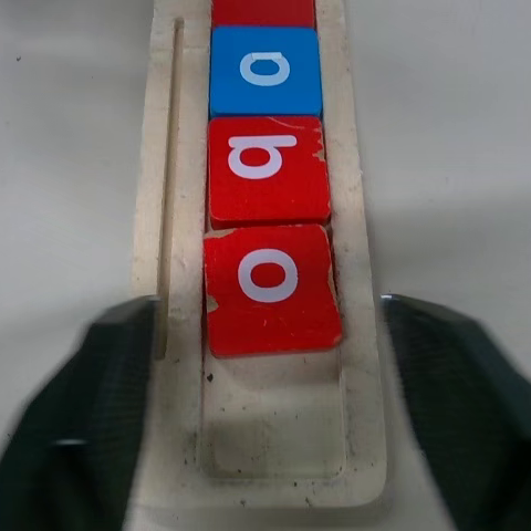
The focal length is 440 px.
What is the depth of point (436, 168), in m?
0.126
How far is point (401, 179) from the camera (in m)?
0.124
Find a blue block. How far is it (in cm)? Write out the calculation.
Position in the image: (263, 66)
Opposite edges: (210, 71), (319, 71)
Size in the image = 319 − 210 = 109 px
Actual size ≈ 3.1 cm
Depth = focal length × actual size / size in the image = 440 × 3.1 / 109 = 12.5 cm
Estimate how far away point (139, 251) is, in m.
0.112
